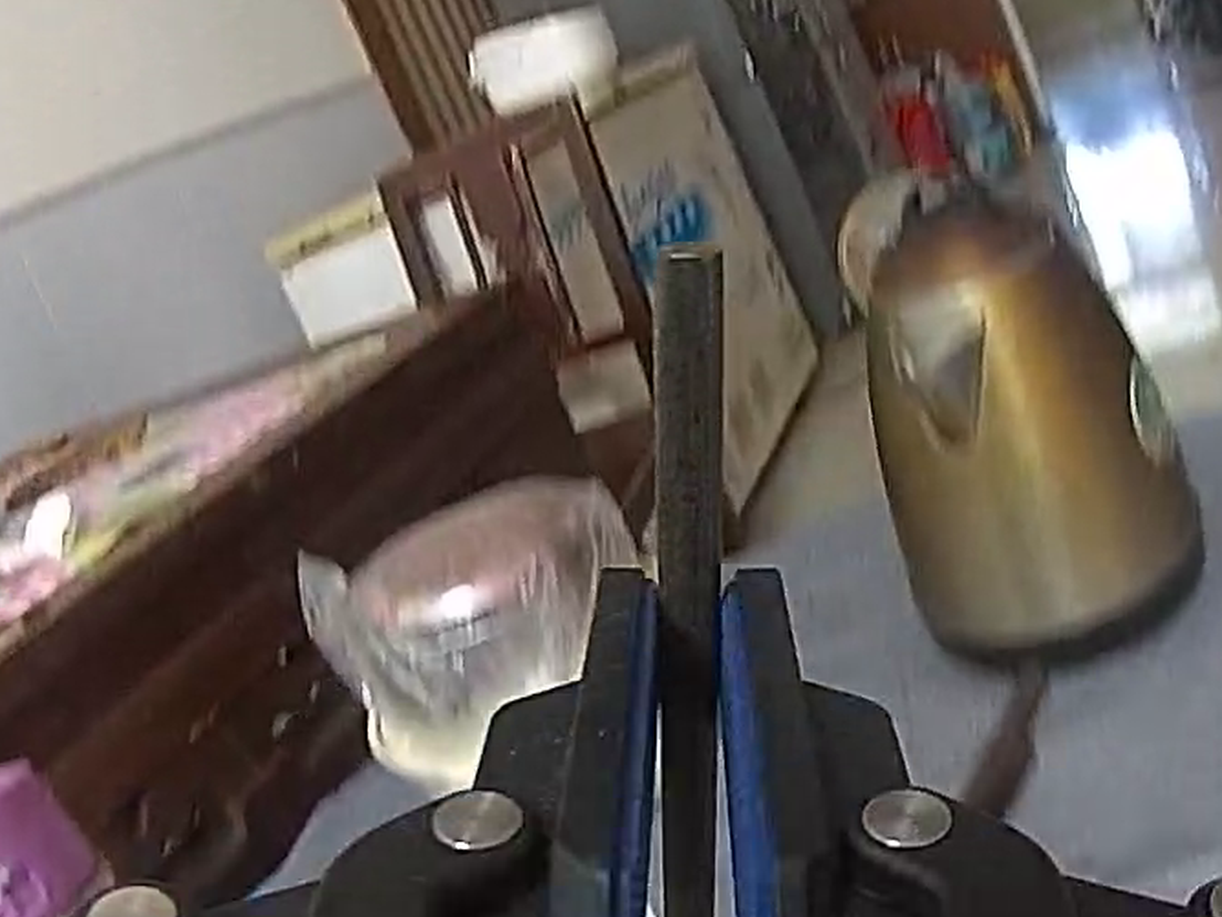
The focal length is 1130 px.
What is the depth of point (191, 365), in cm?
192.9
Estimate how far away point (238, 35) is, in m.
2.260
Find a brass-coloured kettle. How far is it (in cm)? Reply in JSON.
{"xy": [1038, 485], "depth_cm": 49.0}
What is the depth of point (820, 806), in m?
0.085
